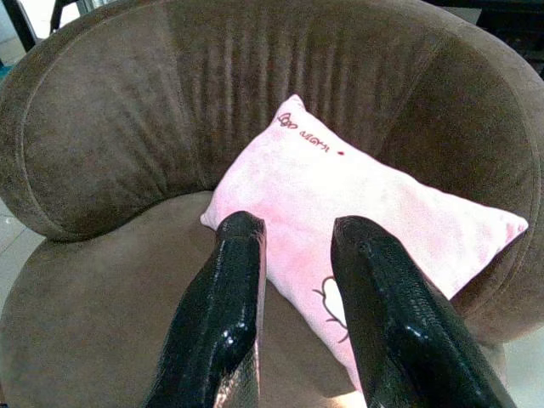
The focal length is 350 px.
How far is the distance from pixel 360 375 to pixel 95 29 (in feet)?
2.033

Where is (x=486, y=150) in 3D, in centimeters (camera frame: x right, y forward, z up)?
(26.9, 42.7, 6.3)

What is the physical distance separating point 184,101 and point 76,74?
162 mm

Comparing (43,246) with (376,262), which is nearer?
(376,262)

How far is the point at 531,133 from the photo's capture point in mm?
407

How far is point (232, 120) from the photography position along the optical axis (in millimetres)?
603

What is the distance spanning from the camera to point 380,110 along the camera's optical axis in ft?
1.748

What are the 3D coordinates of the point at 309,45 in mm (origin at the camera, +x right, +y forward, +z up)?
(63, 553, 249)

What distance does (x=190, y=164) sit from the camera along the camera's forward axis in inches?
25.38

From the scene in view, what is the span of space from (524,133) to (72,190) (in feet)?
2.048

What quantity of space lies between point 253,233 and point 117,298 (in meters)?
0.477

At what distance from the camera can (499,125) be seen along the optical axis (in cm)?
42.4

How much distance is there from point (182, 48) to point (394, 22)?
337 millimetres

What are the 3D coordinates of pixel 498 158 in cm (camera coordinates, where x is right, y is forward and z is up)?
(27.6, 41.6, 5.1)

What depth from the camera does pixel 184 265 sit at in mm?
530

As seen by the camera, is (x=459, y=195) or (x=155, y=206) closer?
(x=459, y=195)

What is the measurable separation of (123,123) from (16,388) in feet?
1.275

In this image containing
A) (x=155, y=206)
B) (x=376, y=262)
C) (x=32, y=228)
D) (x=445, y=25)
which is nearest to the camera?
(x=376, y=262)

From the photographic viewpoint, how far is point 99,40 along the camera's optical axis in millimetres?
530

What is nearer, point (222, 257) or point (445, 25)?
point (222, 257)

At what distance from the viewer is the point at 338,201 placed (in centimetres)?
42.2

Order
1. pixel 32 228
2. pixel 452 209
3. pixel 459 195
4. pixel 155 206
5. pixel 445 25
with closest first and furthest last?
pixel 452 209 → pixel 459 195 → pixel 445 25 → pixel 32 228 → pixel 155 206

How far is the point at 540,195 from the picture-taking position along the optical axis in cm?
38.5
